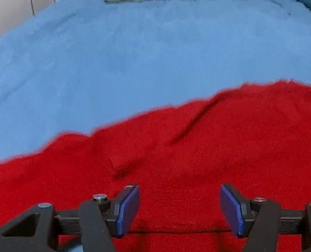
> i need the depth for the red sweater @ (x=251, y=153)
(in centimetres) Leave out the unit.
23.2
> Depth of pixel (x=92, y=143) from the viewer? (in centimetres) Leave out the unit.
26.2
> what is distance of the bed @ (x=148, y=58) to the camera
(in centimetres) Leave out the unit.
43.4
